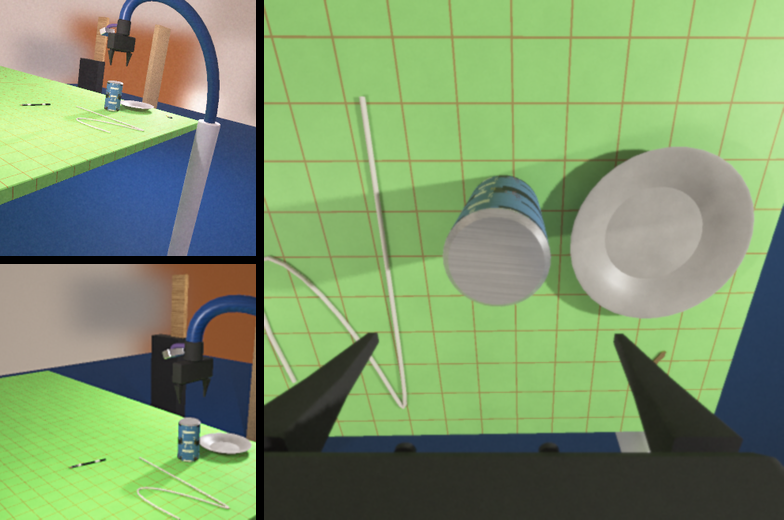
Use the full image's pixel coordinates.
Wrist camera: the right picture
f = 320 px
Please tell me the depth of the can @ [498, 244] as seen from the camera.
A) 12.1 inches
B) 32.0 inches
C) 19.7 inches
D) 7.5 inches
D)
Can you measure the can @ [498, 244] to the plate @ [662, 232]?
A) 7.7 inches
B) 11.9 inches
A)
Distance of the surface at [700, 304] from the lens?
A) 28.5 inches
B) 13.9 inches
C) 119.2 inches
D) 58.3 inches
B)
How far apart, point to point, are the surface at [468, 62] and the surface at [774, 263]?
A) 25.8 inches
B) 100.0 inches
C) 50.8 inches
C)
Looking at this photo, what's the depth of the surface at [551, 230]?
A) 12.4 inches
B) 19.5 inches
A)
